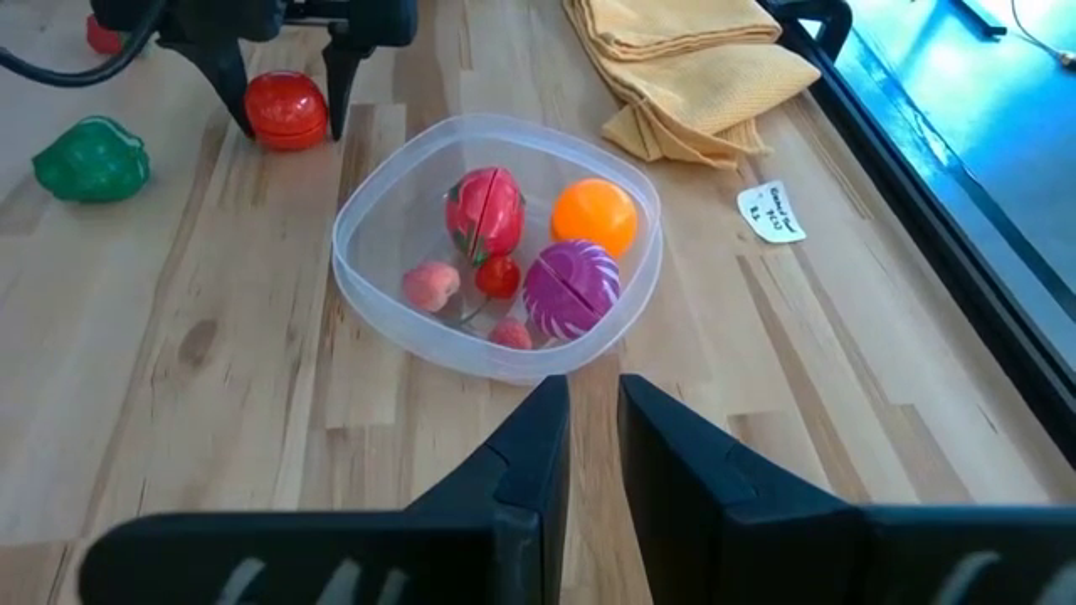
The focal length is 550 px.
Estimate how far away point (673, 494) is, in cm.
7.2
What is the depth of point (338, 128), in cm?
40.6
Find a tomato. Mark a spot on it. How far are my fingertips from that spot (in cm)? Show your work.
Where the fingertips would meet: pixel (600, 399), depth ≈ 10.9 cm
Tomato: pixel (288, 108), depth ≈ 38.0 cm
Forward = object depth − fingertip depth = 38.0 − 10.9 = 27.1 cm
Right of the fingertips ≈ -19.3 cm
Down from the fingertips ≈ -15.8 cm
Distance = √(forward² + right² + down²) = √(27.1² + (-19.3)² + (-15.8)²) = 36.8 cm
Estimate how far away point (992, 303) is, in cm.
34.9
